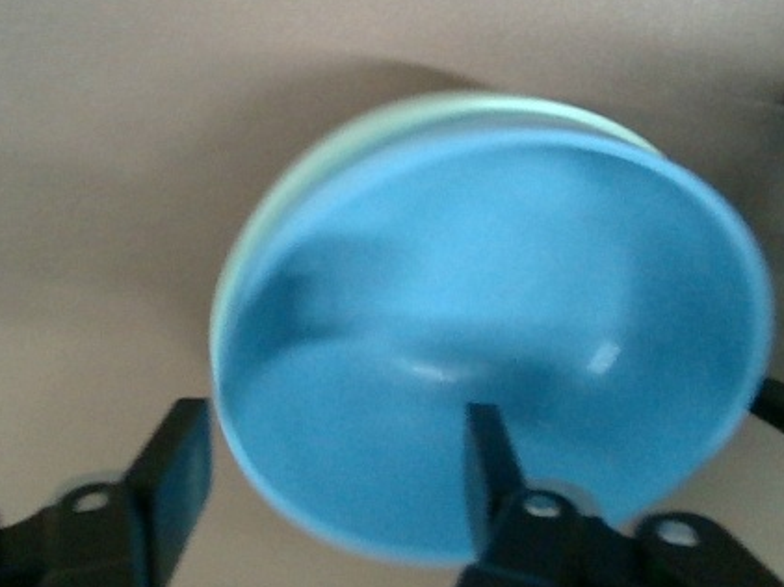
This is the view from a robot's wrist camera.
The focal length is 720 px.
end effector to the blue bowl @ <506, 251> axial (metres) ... 0.07
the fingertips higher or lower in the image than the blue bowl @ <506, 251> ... lower
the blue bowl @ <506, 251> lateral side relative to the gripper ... right
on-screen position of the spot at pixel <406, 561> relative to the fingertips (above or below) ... below
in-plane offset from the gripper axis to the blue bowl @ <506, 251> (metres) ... 0.05 to the right, 0.04 up
